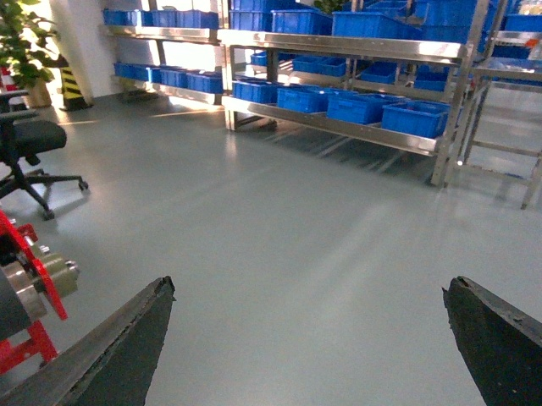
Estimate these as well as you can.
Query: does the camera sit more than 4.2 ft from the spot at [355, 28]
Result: yes
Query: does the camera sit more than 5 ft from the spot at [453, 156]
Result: yes
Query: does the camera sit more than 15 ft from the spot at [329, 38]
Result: no
